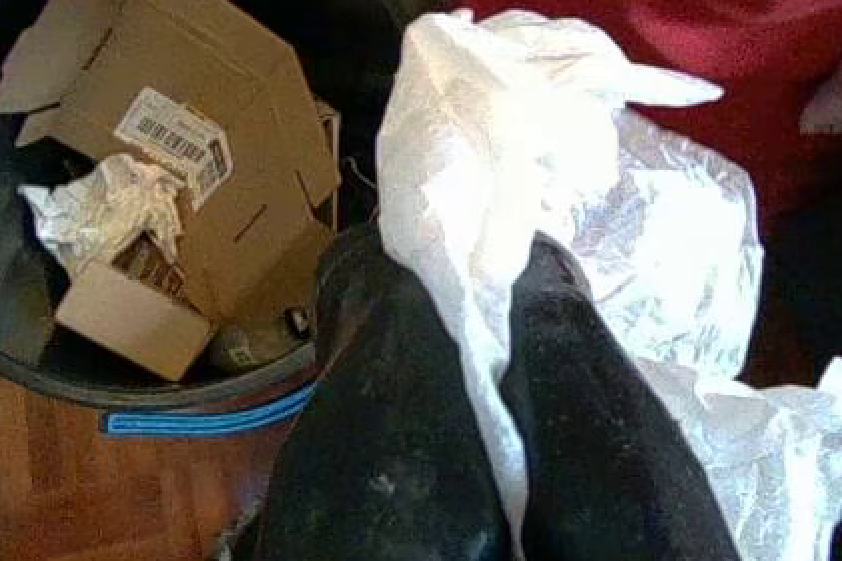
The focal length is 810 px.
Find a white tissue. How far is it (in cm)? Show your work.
Position in the image: (89, 219)
Edges: (35, 224), (174, 205)
Span in the image = √((174 − 35)² + (224 − 205)²) = 140 px
Actual span ≈ 9.2 cm
Distance = focal length × actual span / span in the image = 810 × 9.2 / 140 = 53.2 cm
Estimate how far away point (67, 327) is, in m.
0.488
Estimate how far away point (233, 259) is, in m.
0.541
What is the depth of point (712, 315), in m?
0.131
